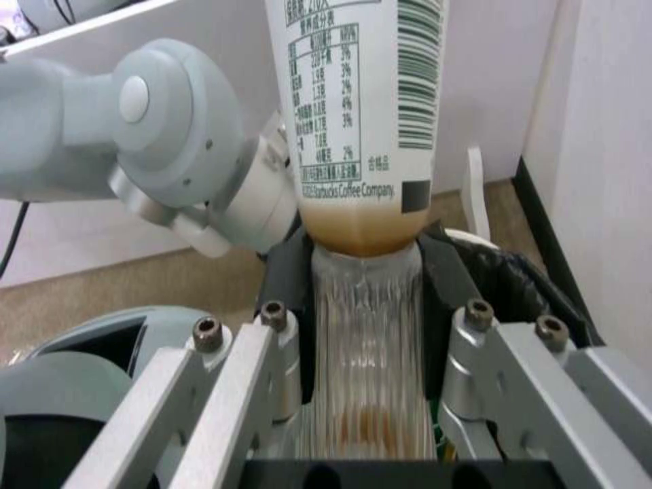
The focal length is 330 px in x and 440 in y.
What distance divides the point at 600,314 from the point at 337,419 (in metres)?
0.53

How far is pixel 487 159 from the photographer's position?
0.67m

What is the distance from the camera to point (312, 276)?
108 mm

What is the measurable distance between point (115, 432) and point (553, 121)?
2.129 feet

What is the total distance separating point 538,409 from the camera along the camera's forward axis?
6.2 centimetres

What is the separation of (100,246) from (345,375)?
986mm

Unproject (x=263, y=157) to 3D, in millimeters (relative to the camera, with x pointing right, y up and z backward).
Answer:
(-59, 61, -310)

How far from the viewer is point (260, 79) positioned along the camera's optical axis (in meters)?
0.55

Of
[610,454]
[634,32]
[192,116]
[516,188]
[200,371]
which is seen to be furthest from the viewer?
[516,188]

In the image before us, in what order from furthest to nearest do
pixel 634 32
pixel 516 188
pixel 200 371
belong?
pixel 516 188
pixel 634 32
pixel 200 371

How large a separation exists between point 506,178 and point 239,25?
576 mm

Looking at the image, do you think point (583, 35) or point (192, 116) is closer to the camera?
point (192, 116)

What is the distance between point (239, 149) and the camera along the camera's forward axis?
29.6 cm

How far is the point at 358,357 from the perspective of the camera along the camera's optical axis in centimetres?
10.4

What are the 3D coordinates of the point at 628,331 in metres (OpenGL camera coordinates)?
(0.379, -0.080, -0.414)

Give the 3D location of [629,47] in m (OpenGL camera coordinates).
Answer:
(0.333, 0.163, -0.364)

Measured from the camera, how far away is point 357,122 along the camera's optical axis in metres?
0.09

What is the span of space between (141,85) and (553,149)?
1.945ft

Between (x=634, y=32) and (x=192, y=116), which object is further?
(x=634, y=32)

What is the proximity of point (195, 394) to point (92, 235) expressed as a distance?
0.95m

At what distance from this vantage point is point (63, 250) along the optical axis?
871mm

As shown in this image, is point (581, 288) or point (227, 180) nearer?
point (227, 180)

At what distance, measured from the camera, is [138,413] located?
2.54 inches
